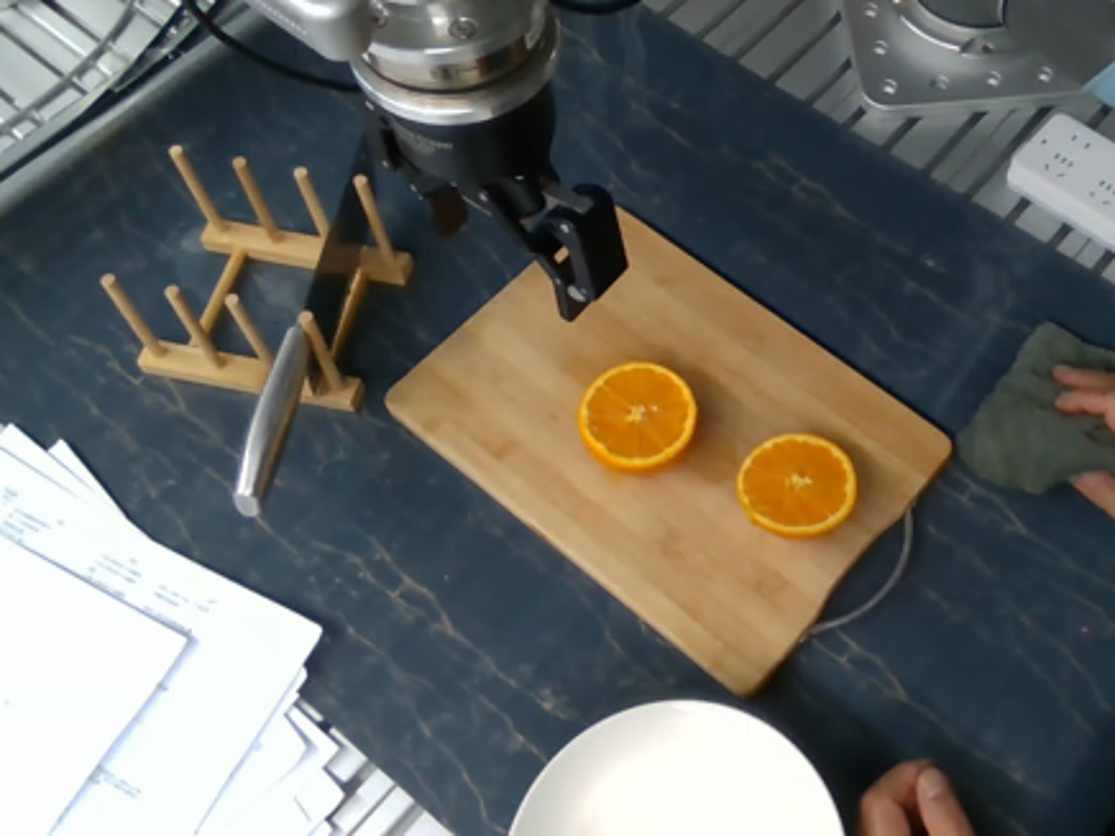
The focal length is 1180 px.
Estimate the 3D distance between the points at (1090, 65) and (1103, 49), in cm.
1.8
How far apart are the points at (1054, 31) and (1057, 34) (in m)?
0.003
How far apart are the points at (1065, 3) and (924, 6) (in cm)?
15.9
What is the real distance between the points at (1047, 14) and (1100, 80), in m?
0.07
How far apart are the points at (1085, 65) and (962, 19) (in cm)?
13.4
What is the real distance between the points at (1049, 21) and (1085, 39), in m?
0.04
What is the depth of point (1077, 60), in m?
0.90
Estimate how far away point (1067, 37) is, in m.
0.89
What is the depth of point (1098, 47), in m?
0.88
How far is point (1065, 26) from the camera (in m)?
0.89
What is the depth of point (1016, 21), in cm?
92.7
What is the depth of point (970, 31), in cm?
99.5
